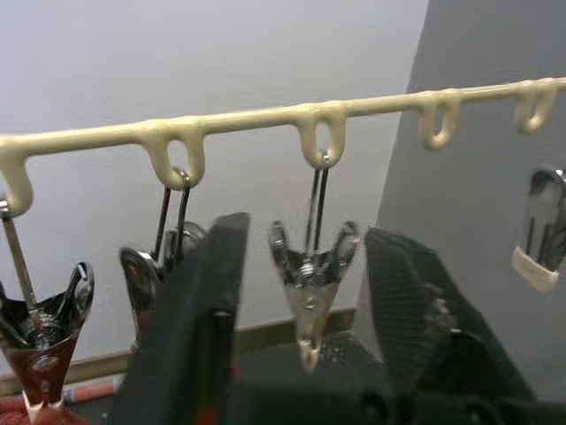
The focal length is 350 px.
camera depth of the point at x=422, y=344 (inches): 3
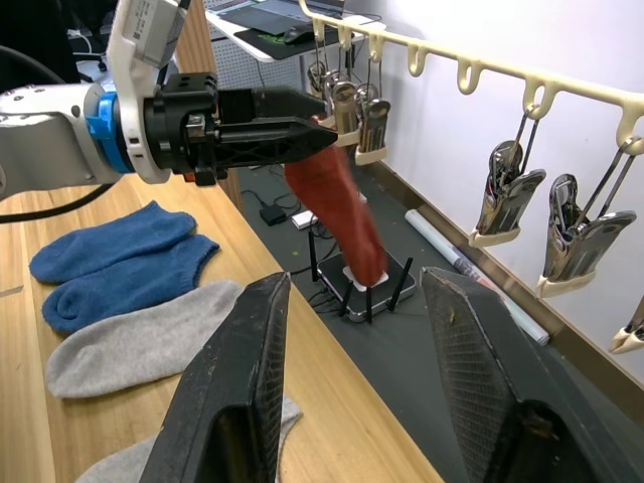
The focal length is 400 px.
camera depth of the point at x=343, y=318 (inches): 45
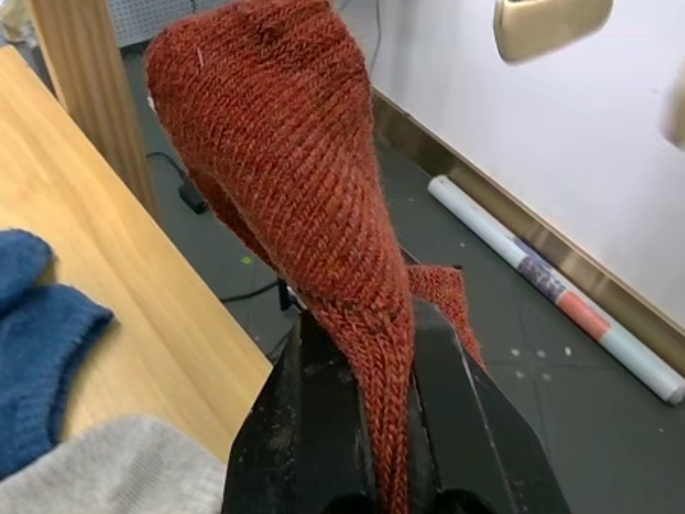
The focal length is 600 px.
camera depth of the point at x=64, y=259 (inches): 13
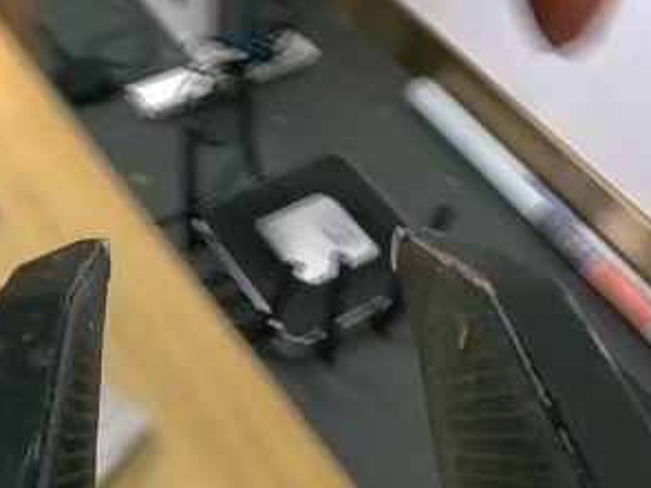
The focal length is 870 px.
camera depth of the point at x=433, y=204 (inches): 48
